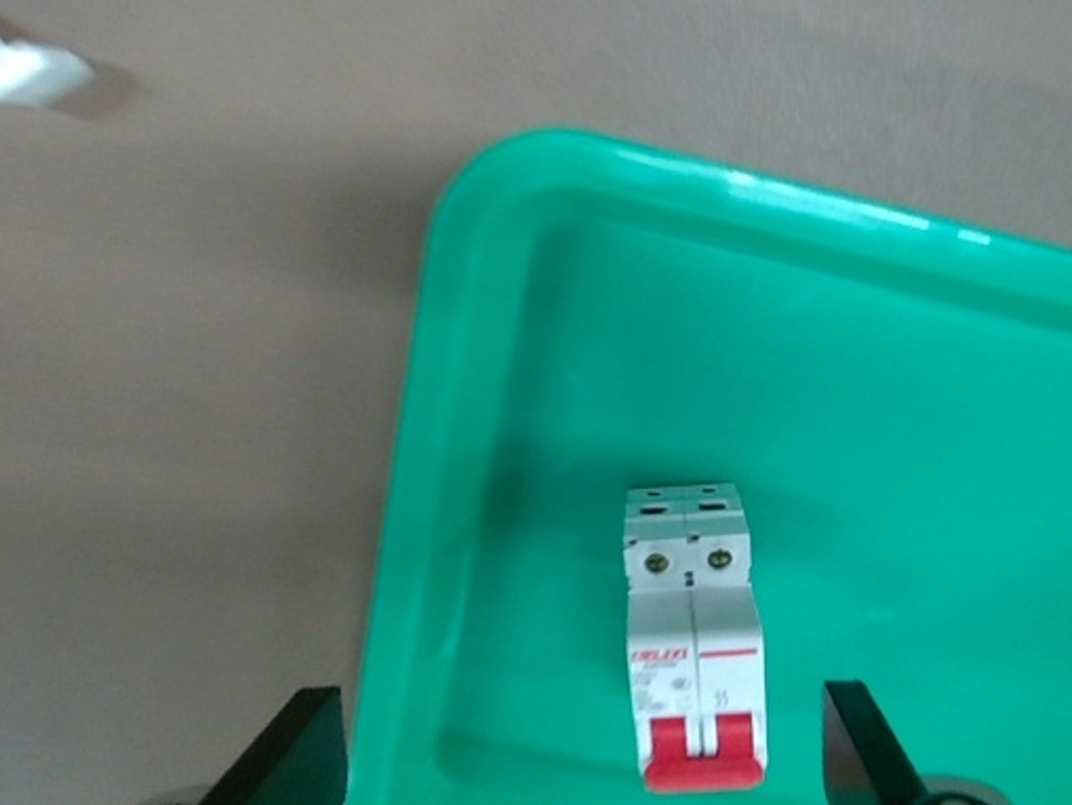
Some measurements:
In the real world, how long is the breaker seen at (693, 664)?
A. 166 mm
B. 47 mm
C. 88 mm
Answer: C.
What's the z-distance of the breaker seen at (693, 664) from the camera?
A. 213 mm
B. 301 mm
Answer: A.
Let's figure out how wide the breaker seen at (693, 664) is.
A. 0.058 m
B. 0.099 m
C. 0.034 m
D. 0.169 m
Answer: C.
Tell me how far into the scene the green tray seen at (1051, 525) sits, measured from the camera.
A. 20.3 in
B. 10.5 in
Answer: B.
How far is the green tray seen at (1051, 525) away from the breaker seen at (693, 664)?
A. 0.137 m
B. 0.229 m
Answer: A.
